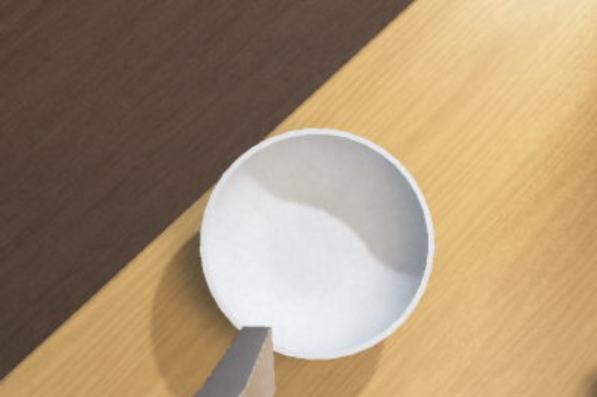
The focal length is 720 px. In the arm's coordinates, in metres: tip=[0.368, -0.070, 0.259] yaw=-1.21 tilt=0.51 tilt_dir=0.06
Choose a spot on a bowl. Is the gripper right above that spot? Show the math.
Bowl: pixel (317, 242)
Where the gripper would land: (341, 357)
Error right in the image ≈ -0.015 m
Error up in the image ≈ 0.062 m
Image right, in the arm's axes = (cos(yaw), sin(yaw)) = (cos(-1.21), sin(-1.21)) = (0.353, -0.936)
Image up, in the arm's axes = (-sin(yaw), cos(yaw)) = (0.936, 0.353)
Move = error right · image right + error up · image up = -0.015 · (0.353, -0.936) + 0.062 · (0.936, 0.353) = (0.053, 0.036) m
Target = tip + move = (0.368, -0.070) + (0.053, 0.036) = (0.421, -0.034) m
Length of the move = √(0.053² + 0.036²) = 0.064 m
Lined up (within 0.02 m)? 0.064 ≥ 0.02, so no
